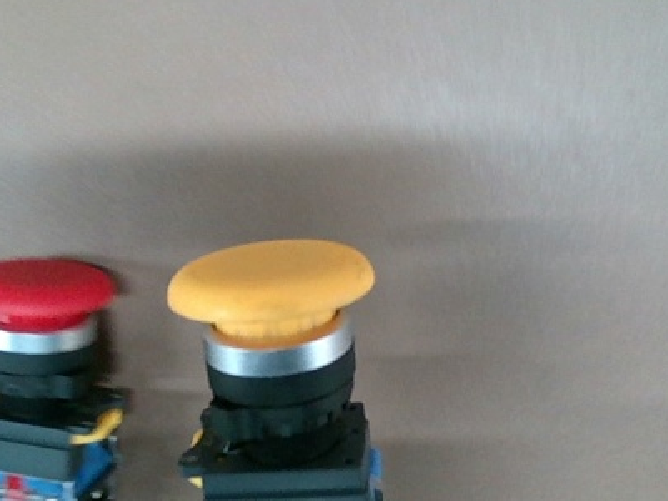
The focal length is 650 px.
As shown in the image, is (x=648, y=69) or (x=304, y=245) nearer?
(x=304, y=245)

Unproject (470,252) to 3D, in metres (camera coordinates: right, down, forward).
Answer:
(0.038, 0.001, 0.180)

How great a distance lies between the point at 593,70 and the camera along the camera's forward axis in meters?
0.17

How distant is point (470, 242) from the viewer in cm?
17.9

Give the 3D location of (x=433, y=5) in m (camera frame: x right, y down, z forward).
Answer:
(0.026, -0.063, 0.171)

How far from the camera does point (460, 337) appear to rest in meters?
0.18

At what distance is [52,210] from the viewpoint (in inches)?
7.49

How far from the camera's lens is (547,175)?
0.17 m

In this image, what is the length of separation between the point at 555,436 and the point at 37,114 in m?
0.18

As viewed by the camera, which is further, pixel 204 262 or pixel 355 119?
pixel 355 119

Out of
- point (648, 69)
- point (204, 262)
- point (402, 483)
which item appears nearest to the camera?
point (204, 262)

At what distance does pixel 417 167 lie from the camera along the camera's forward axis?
178mm

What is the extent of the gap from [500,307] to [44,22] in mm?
148

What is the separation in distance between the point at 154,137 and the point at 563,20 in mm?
113

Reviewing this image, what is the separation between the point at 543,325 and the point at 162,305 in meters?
0.11

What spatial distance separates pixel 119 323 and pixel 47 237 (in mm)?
33

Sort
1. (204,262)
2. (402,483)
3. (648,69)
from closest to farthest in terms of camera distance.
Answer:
1. (204,262)
2. (648,69)
3. (402,483)

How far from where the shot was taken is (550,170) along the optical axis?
0.17 m

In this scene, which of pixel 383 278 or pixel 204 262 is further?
pixel 383 278

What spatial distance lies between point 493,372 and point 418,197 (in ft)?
0.18

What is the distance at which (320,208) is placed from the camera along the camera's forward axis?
0.18 meters

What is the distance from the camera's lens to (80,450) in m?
0.18

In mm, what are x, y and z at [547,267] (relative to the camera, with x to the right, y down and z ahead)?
(59, 5, 178)
